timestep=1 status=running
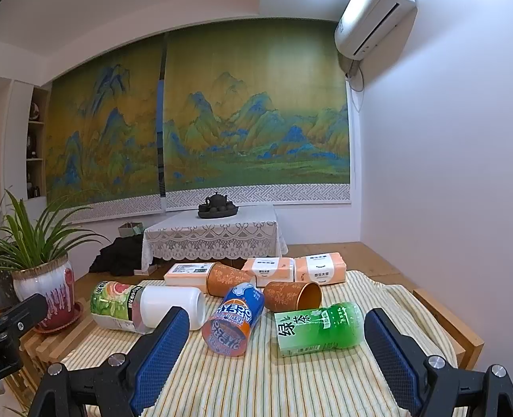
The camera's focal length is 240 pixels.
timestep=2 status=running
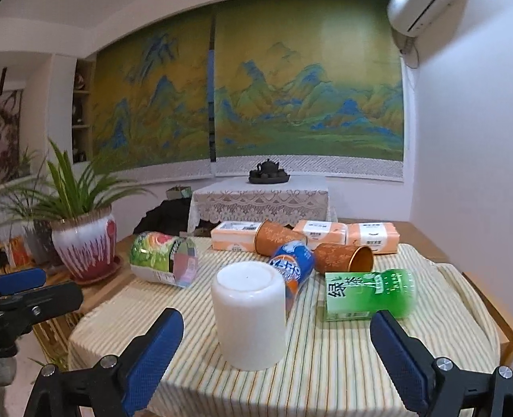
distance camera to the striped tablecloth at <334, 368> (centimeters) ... 20.4
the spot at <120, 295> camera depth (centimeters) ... 35.5
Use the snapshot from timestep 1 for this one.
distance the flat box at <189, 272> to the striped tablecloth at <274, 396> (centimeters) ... 34.3
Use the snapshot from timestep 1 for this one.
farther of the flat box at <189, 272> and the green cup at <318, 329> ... flat box
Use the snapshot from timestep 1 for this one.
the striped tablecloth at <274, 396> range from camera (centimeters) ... 22.0
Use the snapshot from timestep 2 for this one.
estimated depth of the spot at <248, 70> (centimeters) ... 171.8
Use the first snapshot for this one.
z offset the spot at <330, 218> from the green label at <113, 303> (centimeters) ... 156.5
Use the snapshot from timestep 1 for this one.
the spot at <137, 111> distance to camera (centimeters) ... 179.1
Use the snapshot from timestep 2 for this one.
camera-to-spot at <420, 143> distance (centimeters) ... 145.5
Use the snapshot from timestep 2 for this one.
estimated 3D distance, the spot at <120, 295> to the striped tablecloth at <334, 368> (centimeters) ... 35.3
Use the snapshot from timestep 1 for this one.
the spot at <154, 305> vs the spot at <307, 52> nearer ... spot at <154, 305>
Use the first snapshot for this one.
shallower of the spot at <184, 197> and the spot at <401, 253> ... spot at <401, 253>
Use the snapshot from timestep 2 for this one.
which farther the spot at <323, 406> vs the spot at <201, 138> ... spot at <201, 138>
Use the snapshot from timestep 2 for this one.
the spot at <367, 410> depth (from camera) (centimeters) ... 14.6
